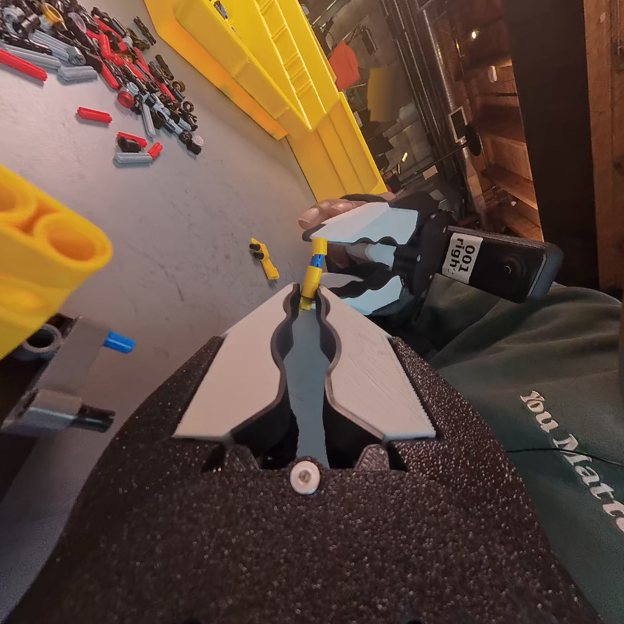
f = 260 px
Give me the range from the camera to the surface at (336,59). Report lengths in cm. 240.6 cm
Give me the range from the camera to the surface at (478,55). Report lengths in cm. 412.6 cm
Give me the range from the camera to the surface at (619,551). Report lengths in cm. 17.7 cm
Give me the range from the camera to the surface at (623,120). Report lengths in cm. 279.6 cm
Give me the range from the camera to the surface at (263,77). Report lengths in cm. 26.9 cm
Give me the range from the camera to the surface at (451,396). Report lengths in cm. 7.4 cm
